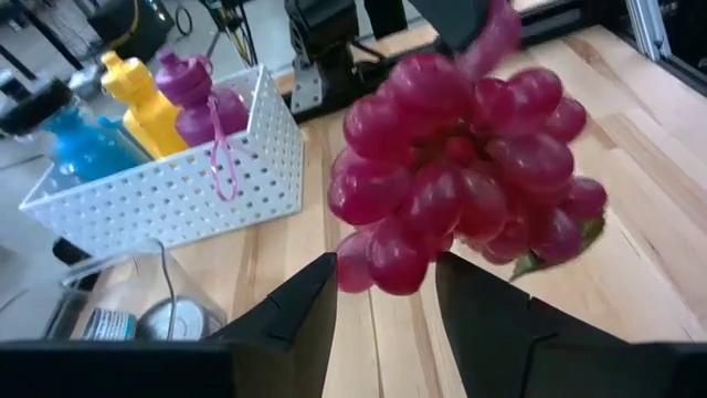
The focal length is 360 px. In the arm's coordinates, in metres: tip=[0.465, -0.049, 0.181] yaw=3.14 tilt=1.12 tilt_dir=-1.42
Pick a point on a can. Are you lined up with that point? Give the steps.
Can: at (112, 325)
Where the gripper would land if lowered vertically: (389, 264)
Error right in the picture ~ -0.281 m
Error up in the picture ~ 0.074 m (measured parallel to the ground, though from here the point appears below the landing spot)
Picture right, in the arm's axes = (cos(yaw), sin(yaw)) = (cos(3.14), sin(3.14)) = (-1.000, 0.002)
Picture up, in the arm's axes = (-sin(yaw), cos(yaw)) = (-0.002, -1.000)
Move = error right * picture right + error up * picture up = -0.281 * (-1.000, 0.002) + 0.074 * (-0.002, -1.000) = (0.281, -0.075) m
Goal = tip + move = (0.465, -0.049) + (0.281, -0.075) = (0.746, -0.124) m
Distance to move = sqrt(0.281**2 + (-0.075)**2) = 0.291 m
Lined up (within 0.02 m)? 0.291 >= 0.02, so no
